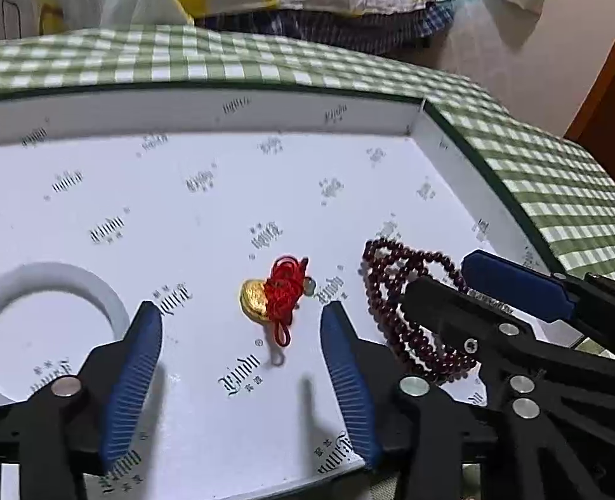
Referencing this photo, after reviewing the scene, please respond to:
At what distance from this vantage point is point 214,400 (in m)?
0.136

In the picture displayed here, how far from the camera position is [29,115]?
175 mm

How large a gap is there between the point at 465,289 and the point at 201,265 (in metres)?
0.128

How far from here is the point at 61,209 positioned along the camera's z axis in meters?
0.165

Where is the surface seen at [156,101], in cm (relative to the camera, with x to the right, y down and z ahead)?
(-8.7, -8.7, 20.6)

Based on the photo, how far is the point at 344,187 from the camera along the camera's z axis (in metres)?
0.237

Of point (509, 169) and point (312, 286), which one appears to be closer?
point (312, 286)

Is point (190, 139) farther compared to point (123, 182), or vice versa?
point (190, 139)

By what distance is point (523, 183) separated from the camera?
330 millimetres

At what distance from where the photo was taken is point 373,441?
72 millimetres

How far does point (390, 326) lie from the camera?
0.176 m

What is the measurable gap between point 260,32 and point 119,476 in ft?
1.869

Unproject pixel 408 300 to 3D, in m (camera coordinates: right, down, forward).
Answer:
(0.040, 0.020, 0.149)

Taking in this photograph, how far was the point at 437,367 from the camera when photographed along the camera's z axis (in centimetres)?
16.1

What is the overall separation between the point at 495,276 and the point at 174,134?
19.9cm

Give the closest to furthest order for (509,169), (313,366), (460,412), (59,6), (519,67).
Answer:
(460,412) < (313,366) < (509,169) < (59,6) < (519,67)

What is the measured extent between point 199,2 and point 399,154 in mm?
320

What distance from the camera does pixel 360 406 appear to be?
0.086m

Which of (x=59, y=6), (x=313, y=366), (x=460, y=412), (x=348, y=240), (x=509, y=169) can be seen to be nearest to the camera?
(x=460, y=412)

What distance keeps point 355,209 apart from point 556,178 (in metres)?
0.299

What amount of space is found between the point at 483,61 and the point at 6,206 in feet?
5.770

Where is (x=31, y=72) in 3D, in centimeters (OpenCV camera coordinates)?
(-21.9, -14.2, 23.3)

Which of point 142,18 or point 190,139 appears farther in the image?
point 142,18
